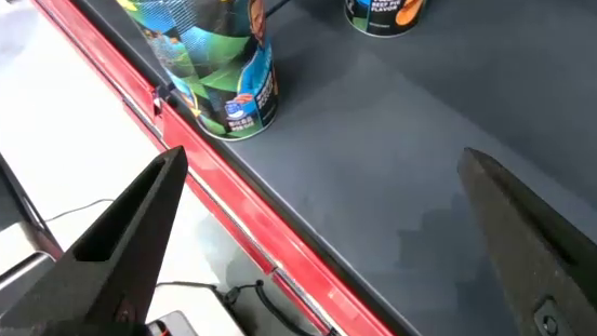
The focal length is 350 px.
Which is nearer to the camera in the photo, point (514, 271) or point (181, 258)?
point (514, 271)

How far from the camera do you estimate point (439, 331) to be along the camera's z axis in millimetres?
200

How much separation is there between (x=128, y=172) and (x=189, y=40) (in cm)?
127.7

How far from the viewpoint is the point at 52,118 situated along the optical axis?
1.421 m

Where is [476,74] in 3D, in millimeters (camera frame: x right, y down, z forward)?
(133, -70, 268)

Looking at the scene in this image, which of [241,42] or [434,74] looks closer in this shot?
[241,42]

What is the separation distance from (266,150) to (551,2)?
0.258 meters

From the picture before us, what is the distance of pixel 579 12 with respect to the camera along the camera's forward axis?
284 millimetres

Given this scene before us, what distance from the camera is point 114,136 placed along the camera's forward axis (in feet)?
4.467

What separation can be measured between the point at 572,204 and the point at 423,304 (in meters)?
0.115

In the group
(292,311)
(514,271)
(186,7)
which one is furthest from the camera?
(292,311)

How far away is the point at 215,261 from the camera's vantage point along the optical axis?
1122 millimetres

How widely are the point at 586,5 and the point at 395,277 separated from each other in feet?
0.870

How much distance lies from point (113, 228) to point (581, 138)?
0.283 m

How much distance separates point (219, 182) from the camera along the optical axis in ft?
0.872

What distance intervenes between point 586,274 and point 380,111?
0.649 ft

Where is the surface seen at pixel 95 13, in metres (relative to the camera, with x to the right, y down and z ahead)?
(-0.191, -0.146, 0.333)

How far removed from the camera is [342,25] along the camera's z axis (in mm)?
298

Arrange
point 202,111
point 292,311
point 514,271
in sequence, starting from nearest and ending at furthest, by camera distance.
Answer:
point 514,271 < point 202,111 < point 292,311

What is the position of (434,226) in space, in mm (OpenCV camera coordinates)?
(85, 37, 224)

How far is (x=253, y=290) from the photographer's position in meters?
1.068

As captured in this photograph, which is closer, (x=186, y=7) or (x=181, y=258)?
(x=186, y=7)

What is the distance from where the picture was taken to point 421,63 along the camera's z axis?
0.904 ft
